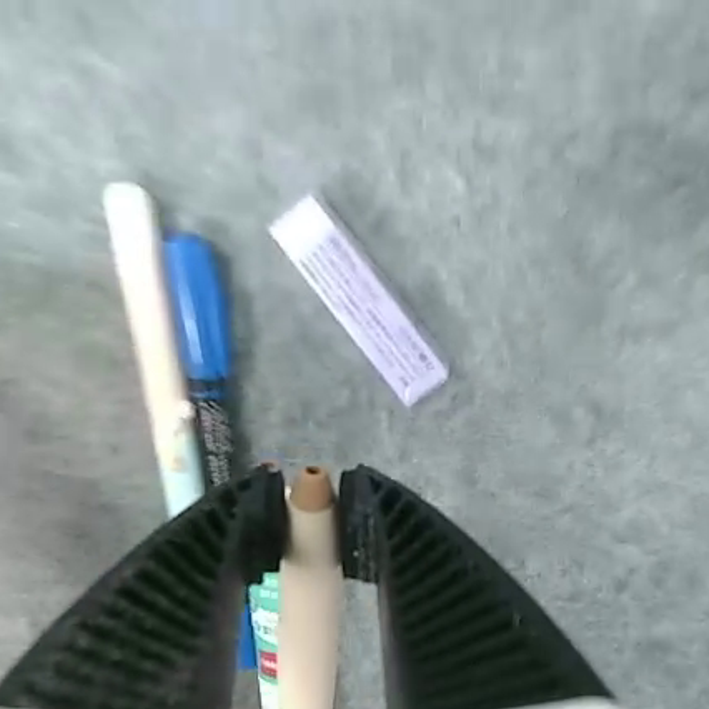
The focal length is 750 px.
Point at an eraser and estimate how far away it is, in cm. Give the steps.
Position in the image: (360, 300)
Endpoints: (291, 208), (432, 391)
Apparent size = sqrt((432 - 291)**2 + (391 - 208)**2) = 231 px
Actual size ~ 6.1 cm
Distance = focal length * actual size / apparent size = 750 * 6.1 / 231 = 19.8 cm
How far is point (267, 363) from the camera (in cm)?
21.6
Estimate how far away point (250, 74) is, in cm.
19.2
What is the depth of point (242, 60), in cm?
19.1
